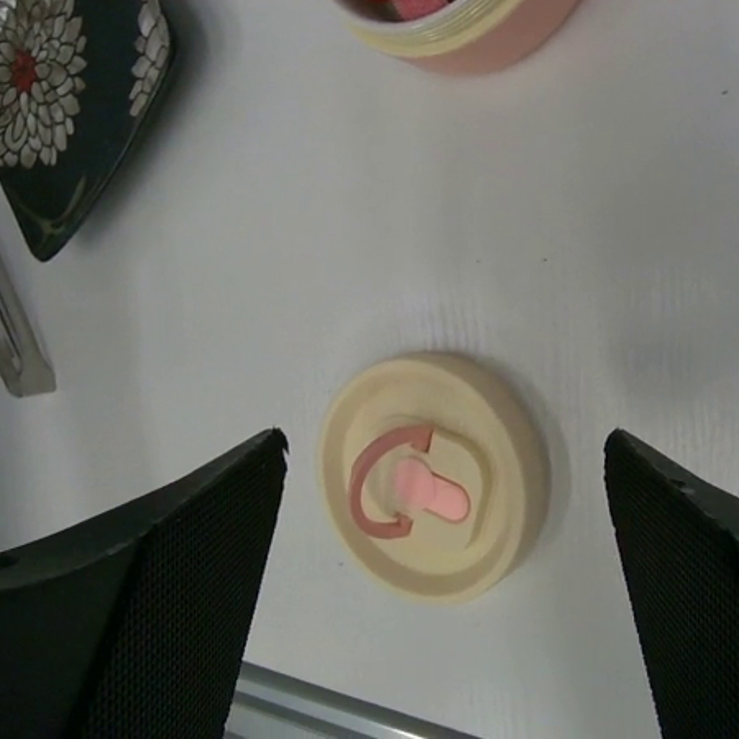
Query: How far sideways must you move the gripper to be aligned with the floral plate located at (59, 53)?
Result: Left by 25.5 cm.
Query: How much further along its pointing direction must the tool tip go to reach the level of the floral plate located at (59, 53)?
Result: 33.7 cm.
